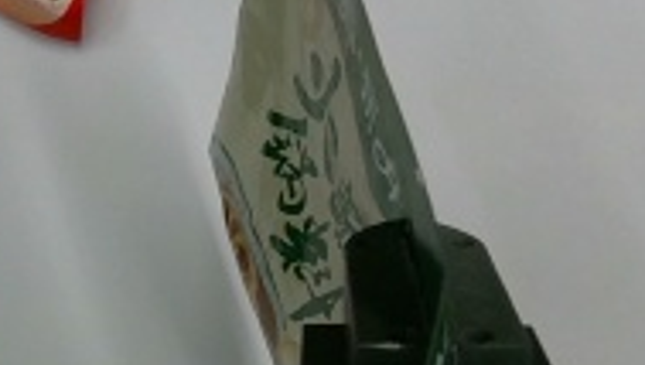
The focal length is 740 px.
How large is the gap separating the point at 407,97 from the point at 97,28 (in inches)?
5.36

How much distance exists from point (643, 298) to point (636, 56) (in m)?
0.118

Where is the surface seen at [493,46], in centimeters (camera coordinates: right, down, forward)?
(7.9, -6.3, 34.7)

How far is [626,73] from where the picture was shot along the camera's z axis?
1.162ft

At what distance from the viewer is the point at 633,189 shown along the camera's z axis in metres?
0.337

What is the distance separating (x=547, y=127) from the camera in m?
0.339

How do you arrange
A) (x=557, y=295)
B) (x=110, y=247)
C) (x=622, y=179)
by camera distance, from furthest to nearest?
(x=622, y=179) → (x=557, y=295) → (x=110, y=247)

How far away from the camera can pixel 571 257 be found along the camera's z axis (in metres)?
0.323

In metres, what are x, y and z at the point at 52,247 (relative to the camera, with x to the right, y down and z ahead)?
(-0.105, 0.026, 0.291)

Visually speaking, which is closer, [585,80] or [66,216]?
[66,216]

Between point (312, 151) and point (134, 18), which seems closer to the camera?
point (312, 151)

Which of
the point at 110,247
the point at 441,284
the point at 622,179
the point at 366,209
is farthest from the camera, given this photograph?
the point at 622,179

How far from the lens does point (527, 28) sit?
35.3cm

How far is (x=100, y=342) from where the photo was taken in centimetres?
28.3

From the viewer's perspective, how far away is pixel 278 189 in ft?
0.501

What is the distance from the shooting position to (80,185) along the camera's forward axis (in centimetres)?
30.0

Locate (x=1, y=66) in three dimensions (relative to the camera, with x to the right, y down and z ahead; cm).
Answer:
(-13.0, -4.7, 30.9)

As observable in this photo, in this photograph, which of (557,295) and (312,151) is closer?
(312,151)

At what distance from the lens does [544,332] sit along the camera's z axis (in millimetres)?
311

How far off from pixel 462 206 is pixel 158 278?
13.2 cm

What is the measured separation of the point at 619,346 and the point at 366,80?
0.266 meters

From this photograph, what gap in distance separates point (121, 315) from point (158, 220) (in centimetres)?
4.1

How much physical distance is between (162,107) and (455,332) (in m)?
0.255
